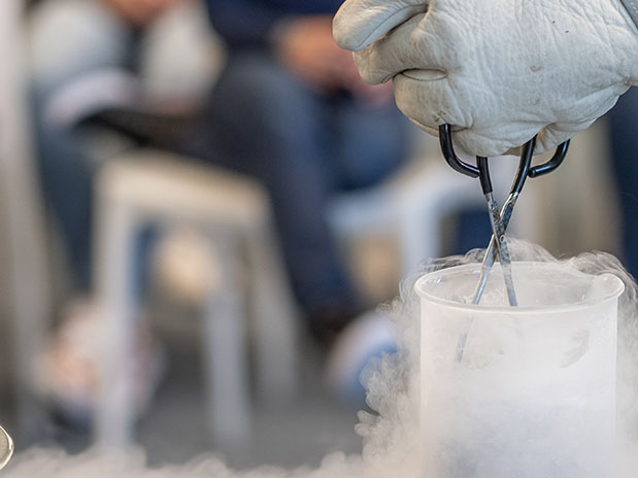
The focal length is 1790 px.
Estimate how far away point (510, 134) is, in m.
1.307
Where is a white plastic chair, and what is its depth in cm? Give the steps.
Location: (224, 308)
Edges: (162, 154), (230, 448)
Apparent size = √((230 − 162)² + (448 − 154)²) = 302 px
Physical size ≈ 45.8 cm
Distance from the camera = focal length × physical size ÷ apparent size = 1790 × 45.8 ÷ 302 = 271.5 cm
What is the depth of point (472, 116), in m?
1.291
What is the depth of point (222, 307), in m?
2.835
